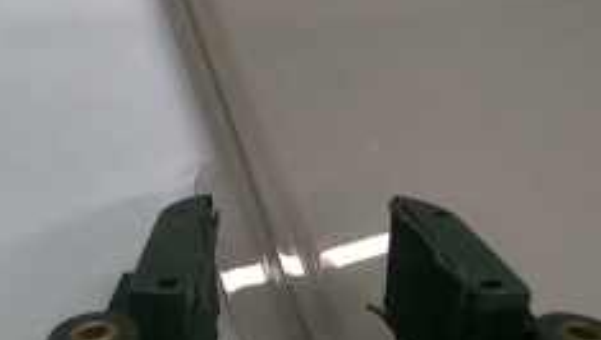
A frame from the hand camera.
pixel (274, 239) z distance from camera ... 108 mm
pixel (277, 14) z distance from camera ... 156 mm
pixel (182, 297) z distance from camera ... 65 mm
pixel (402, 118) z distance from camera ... 143 mm
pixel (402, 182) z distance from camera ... 132 mm
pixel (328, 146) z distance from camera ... 127 mm
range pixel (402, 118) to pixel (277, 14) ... 46 mm
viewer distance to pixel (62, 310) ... 98 mm
